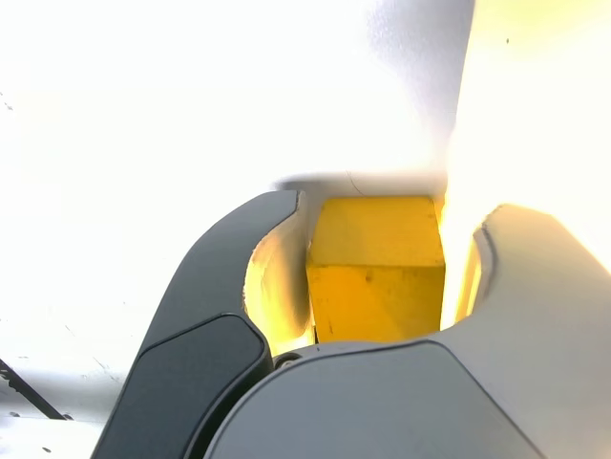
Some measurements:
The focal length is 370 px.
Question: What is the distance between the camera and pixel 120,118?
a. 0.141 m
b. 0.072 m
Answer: a. 0.141 m

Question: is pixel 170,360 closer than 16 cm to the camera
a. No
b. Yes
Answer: b. Yes

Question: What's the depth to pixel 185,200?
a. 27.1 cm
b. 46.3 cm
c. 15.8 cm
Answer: c. 15.8 cm

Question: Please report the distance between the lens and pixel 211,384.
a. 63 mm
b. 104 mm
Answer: a. 63 mm

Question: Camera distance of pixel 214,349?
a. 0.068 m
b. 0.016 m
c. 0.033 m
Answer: a. 0.068 m

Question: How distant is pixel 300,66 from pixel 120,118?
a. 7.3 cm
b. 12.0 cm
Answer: a. 7.3 cm

